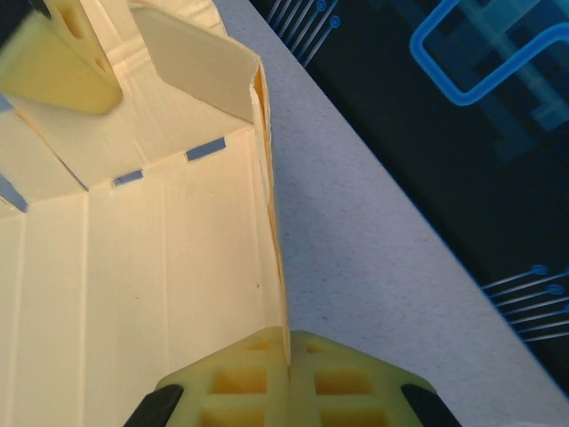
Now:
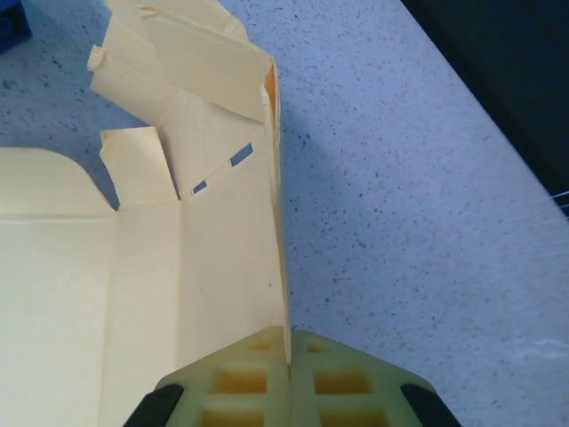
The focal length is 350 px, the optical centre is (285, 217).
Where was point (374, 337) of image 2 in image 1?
hidden
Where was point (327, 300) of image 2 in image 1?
hidden
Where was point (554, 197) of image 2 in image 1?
[484, 288]
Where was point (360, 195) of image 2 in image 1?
[324, 279]
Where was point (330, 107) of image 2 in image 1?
[304, 213]
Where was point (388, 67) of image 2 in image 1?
[348, 185]
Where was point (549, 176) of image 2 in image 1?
[477, 271]
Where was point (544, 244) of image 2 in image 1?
[474, 326]
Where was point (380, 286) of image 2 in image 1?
hidden
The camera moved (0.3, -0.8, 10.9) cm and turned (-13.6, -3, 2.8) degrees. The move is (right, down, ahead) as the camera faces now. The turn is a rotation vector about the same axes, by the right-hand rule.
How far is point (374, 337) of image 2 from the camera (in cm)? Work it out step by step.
Match in image 1: hidden, so can't triangulate
Estimated depth: about 28.8 cm
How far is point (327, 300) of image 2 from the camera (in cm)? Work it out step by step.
Match in image 1: hidden, so can't triangulate
Estimated depth: about 27.9 cm
